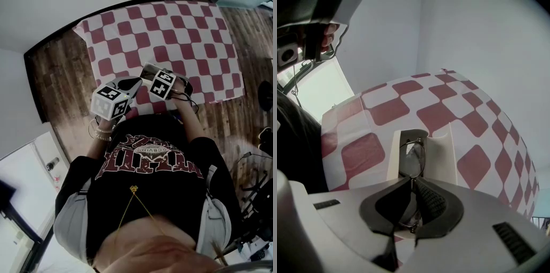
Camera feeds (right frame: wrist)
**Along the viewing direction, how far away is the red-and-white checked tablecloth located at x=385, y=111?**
Roughly 0.176 metres from the viewpoint.

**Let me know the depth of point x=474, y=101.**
I'd say 0.223 metres.

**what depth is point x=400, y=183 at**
It's 0.089 metres away.

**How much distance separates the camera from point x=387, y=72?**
It's roughly 0.915 metres from the lens.

